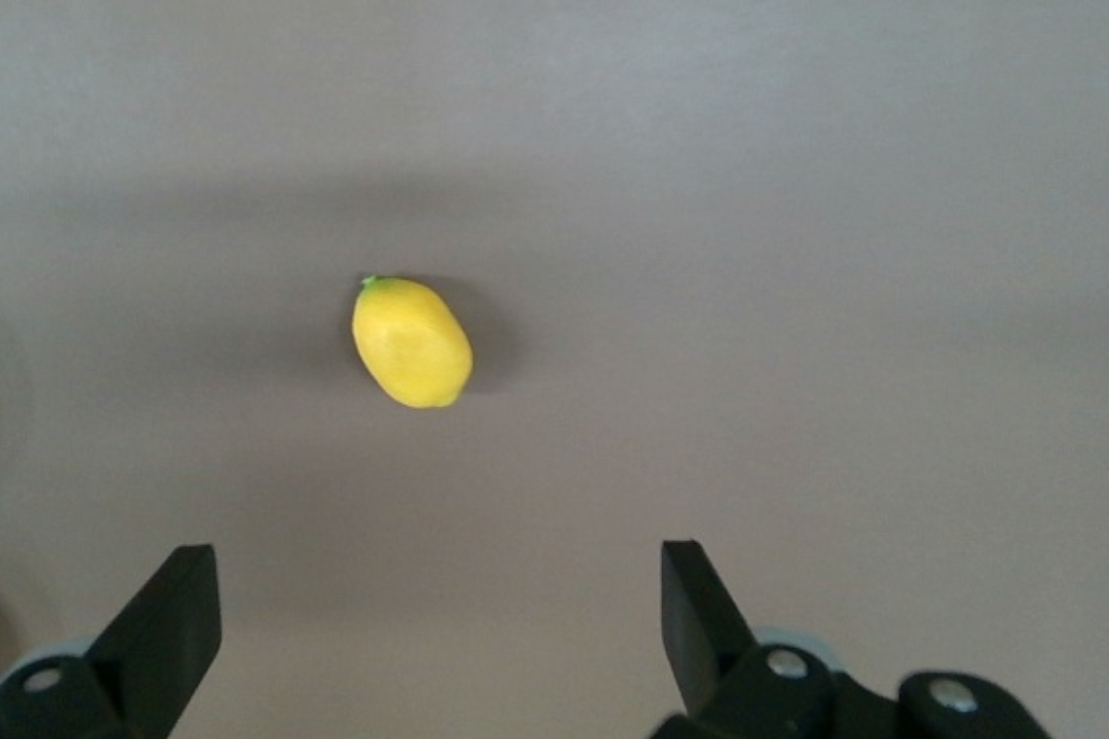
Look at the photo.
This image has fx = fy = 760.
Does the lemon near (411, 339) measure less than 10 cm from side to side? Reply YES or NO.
YES
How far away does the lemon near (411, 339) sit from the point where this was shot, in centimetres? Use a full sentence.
The range from the camera to the lemon near (411, 339) is 45.0 cm.
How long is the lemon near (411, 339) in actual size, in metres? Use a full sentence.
The length of the lemon near (411, 339) is about 0.093 m.
